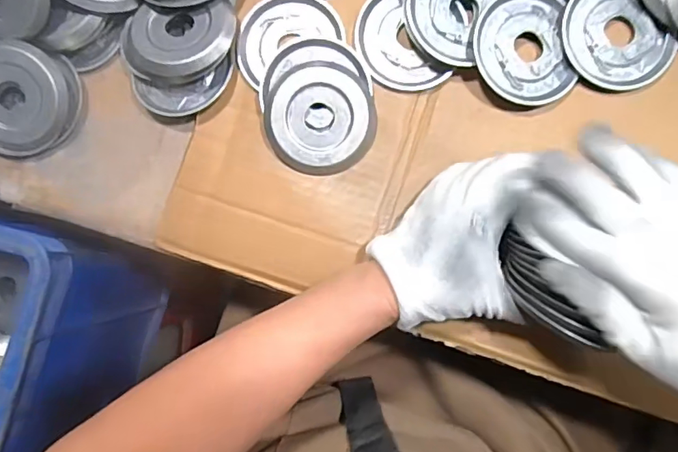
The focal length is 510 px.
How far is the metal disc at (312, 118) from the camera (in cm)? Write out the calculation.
Edge pixels: (262, 118), (376, 118)
Physical size ≈ 8.9 cm
Size in the image = 376 - 262 = 114 px
Distance = focal length * physical size / size in the image = 510 * 8.9 / 114 = 39.8 cm
